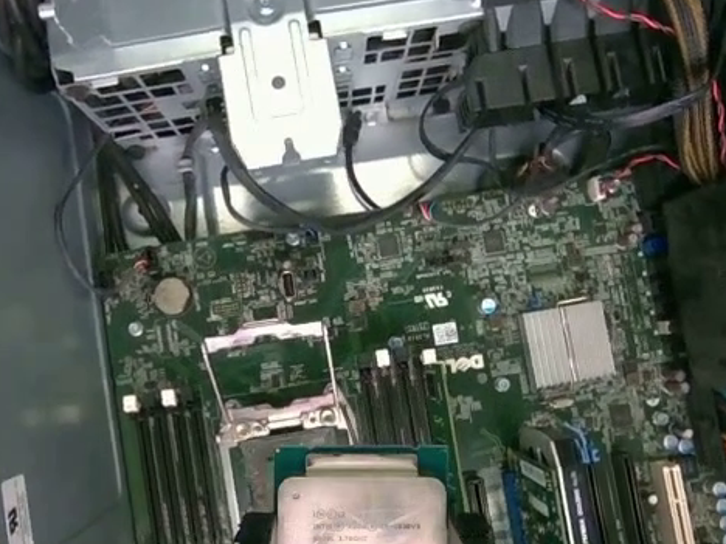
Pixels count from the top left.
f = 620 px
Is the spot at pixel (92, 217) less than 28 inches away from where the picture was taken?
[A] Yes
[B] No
A

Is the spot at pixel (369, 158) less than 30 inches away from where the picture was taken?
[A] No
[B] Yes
B

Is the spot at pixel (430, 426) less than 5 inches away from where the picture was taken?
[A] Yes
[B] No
B

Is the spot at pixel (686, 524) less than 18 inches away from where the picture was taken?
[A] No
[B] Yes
B

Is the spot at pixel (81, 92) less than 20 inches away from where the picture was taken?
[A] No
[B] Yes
B

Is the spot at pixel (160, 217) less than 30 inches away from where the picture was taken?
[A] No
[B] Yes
B

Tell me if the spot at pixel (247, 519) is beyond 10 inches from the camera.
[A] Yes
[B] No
B

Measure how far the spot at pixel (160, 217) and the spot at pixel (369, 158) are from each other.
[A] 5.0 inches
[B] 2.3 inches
A

